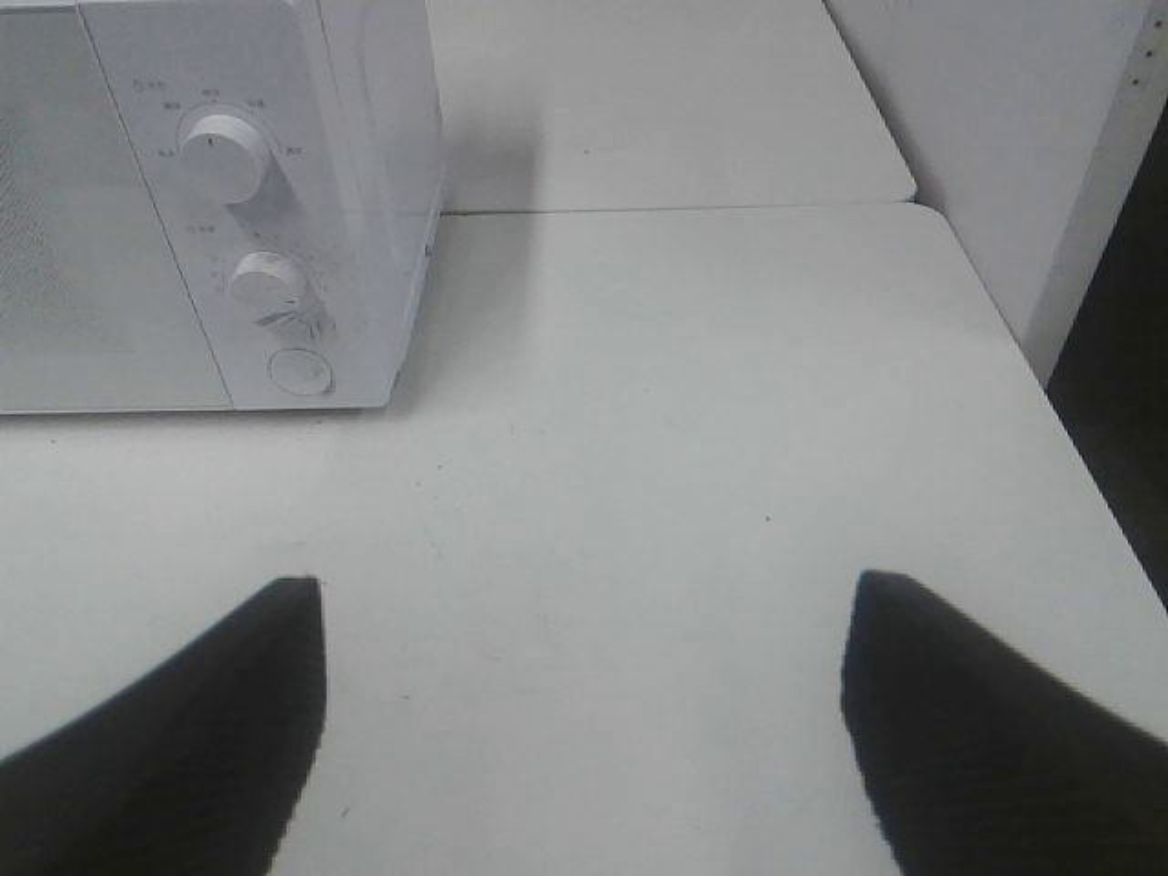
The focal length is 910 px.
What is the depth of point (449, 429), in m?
0.550
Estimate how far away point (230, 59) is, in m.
0.403
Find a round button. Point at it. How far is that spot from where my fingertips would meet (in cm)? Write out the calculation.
Where the fingertips would meet: pixel (584, 638), depth ≈ 12.0 cm
Round button: pixel (302, 373), depth ≈ 52.6 cm
Forward = object depth - fingertip depth = 52.6 - 12.0 = 40.6 cm
Right of the fingertips ≈ -16.2 cm
Down from the fingertips ≈ -4.8 cm
Total distance = sqrt(forward^2 + right^2 + down^2) = sqrt(40.6^2 + (-16.2)^2 + (-4.8)^2) = 44.0 cm
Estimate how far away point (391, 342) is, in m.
0.546
